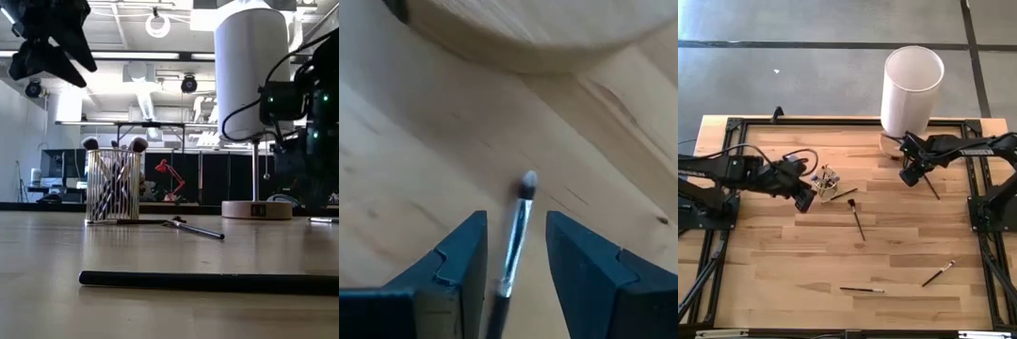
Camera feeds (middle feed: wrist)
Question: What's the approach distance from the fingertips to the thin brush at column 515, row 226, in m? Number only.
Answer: 0.011

